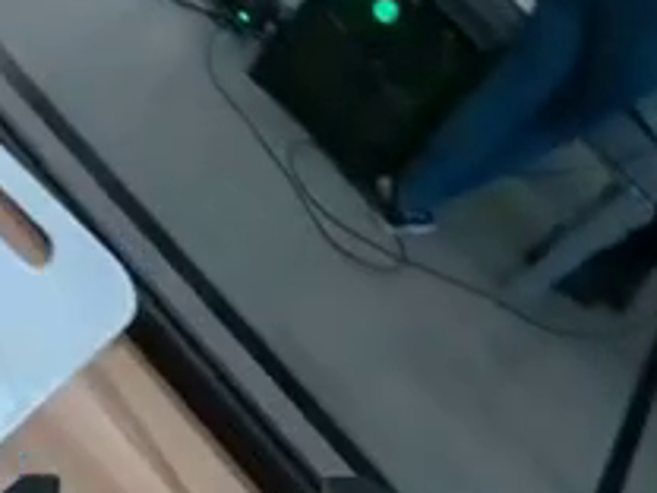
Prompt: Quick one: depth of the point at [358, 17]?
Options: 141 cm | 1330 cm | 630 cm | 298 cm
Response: 298 cm

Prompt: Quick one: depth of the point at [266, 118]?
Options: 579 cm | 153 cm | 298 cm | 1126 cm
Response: 298 cm

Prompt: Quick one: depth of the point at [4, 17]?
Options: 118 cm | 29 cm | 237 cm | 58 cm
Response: 237 cm

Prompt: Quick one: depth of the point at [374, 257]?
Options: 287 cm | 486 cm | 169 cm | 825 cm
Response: 287 cm

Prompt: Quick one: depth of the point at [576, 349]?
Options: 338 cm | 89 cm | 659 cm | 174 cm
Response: 338 cm

